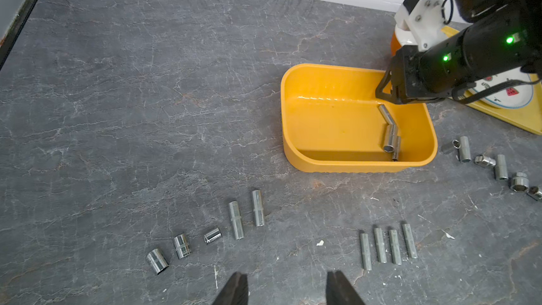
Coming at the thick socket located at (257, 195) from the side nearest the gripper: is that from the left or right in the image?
Right
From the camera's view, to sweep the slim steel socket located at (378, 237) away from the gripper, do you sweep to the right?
Yes
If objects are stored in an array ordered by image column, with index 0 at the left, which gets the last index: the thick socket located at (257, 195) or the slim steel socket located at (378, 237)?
The slim steel socket
